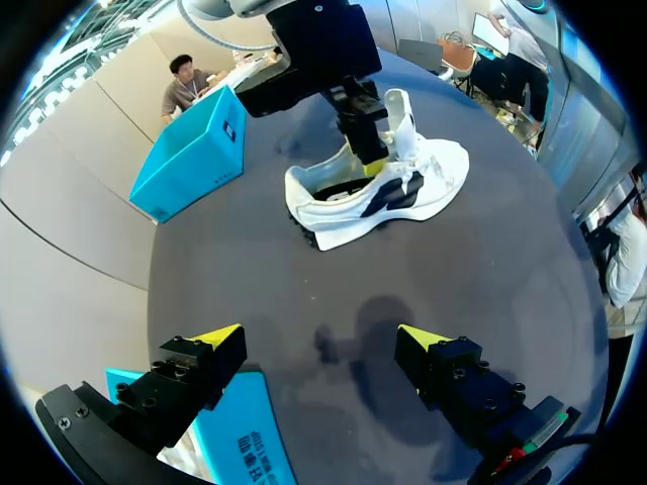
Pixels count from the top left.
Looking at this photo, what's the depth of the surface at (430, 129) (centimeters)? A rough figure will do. The depth is 36 cm.
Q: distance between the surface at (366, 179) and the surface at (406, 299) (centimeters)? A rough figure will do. Roughly 17 cm in a straight line.
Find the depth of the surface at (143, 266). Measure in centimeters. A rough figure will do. Around 126 cm.
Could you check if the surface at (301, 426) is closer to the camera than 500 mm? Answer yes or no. yes
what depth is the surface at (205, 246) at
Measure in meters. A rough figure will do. Approximately 0.39 m.
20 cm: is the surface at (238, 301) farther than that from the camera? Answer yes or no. yes
